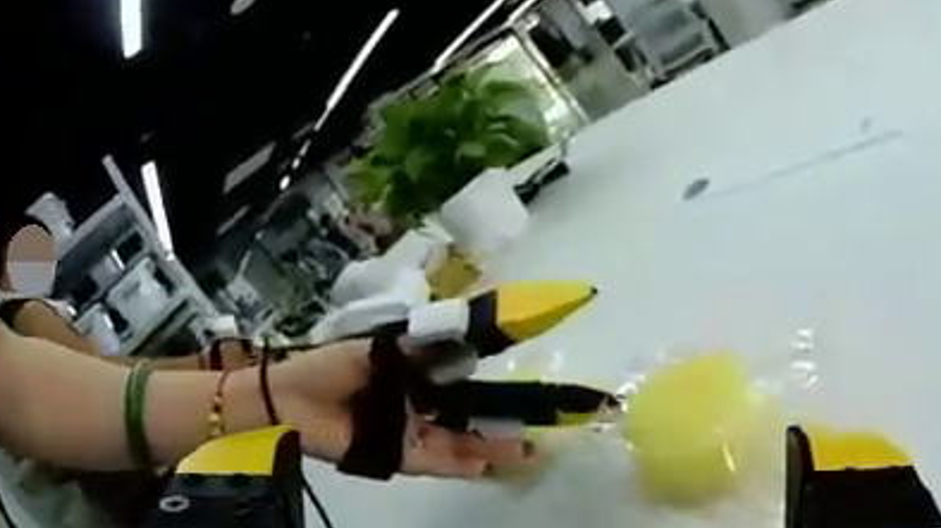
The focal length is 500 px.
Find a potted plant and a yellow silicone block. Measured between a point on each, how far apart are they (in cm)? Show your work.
Potted plant: pixel (447, 149), depth ≈ 82.9 cm
Yellow silicone block: pixel (696, 414), depth ≈ 23.0 cm
Offset across the image ≈ 31.6 cm
Depth offset = 82.9 - 23.0 = 59.9 cm
Straight-line distance = √(offset across the image² + depth offset²) = √(31.6² + 59.9²) = 67.7 cm
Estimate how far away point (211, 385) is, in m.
0.24
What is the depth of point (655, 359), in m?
0.36
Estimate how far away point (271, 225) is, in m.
5.47
